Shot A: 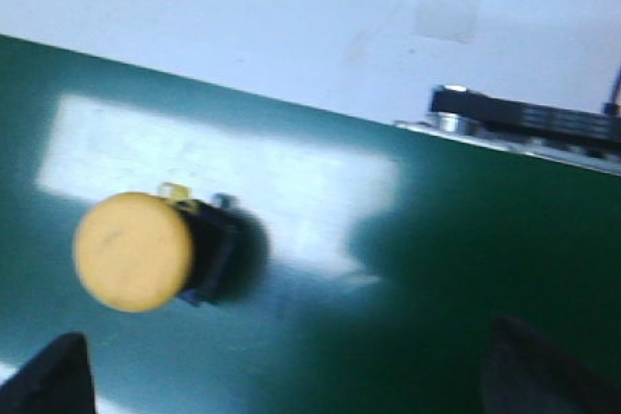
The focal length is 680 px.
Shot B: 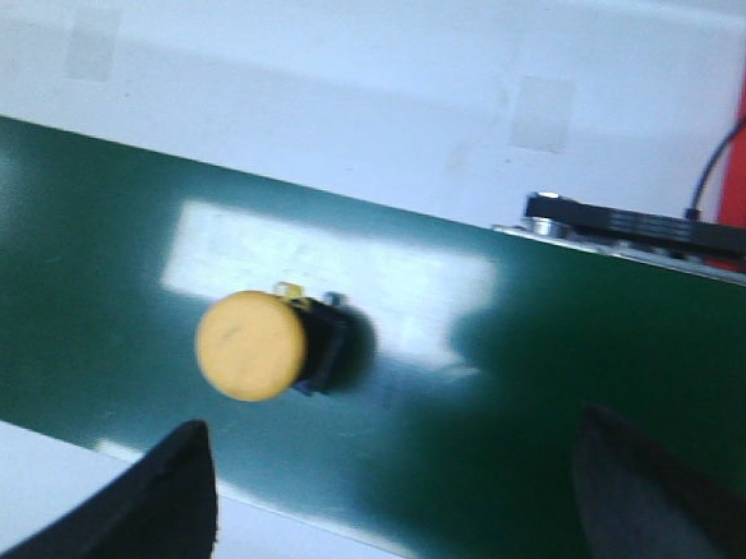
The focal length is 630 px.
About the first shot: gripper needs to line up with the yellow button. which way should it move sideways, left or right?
left
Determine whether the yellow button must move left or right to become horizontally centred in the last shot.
right
